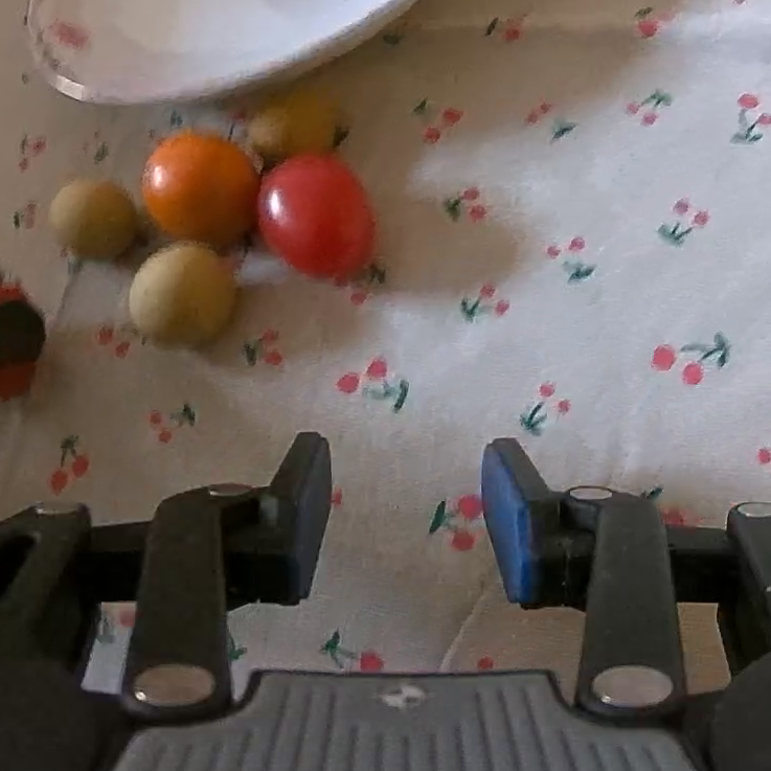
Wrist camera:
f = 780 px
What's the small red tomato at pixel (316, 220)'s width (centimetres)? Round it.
Probably around 3 centimetres.

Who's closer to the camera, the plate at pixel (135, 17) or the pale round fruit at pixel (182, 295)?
The pale round fruit is nearer.

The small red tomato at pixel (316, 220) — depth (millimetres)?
202 millimetres from the camera.

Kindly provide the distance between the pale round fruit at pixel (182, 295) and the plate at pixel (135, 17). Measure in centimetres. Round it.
roughly 15 centimetres

